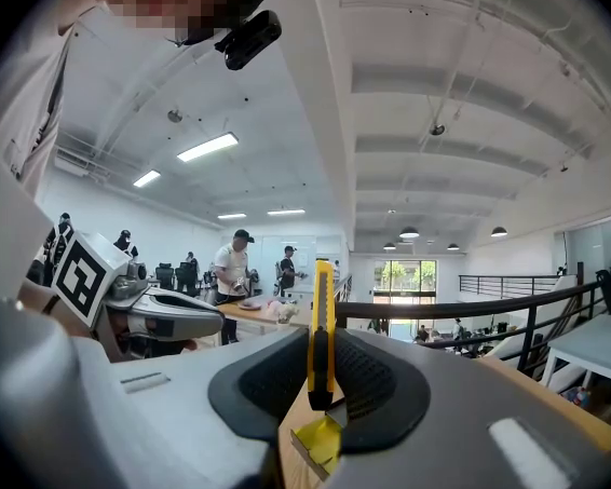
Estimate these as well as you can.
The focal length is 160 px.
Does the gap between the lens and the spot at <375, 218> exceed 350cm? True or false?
True
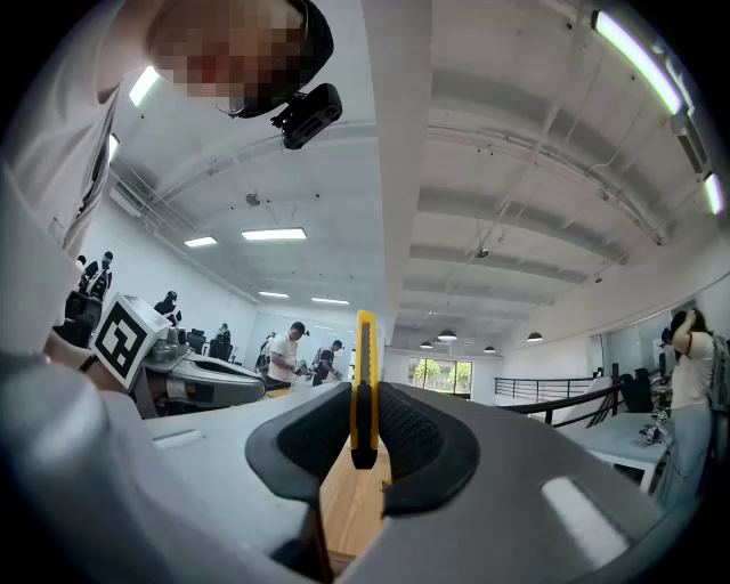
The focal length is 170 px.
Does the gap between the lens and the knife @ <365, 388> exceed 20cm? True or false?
False
